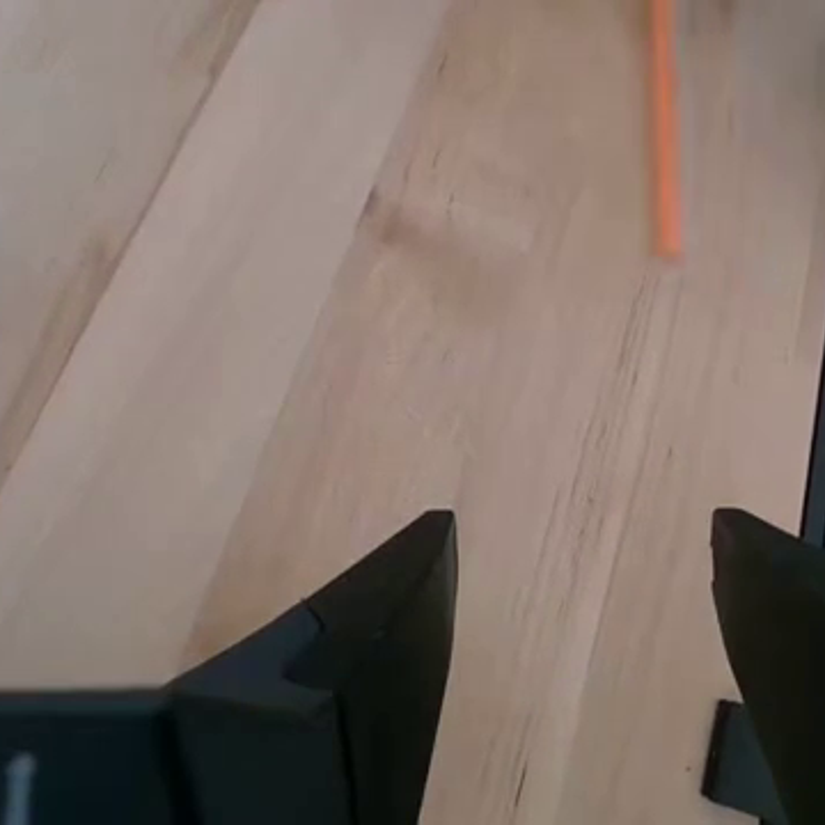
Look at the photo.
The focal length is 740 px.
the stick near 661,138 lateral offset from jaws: 3.5 cm right
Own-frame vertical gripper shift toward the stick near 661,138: up
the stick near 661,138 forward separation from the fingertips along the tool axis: 16.3 cm
